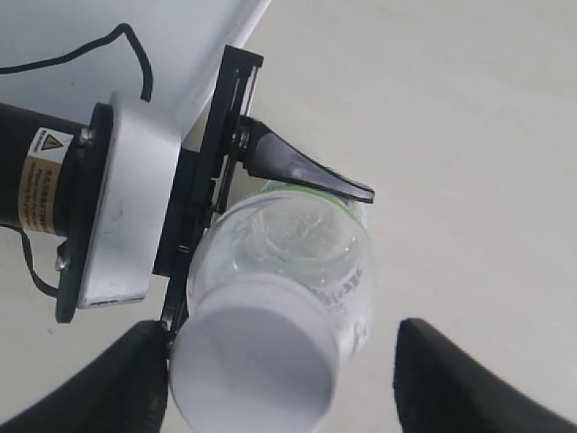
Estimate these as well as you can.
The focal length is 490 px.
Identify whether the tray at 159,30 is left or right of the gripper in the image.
Left

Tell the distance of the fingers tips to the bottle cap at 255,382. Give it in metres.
About 0.011 m

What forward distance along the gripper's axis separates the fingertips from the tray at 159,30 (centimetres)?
About 27.4 cm

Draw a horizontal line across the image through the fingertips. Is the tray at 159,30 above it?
Yes

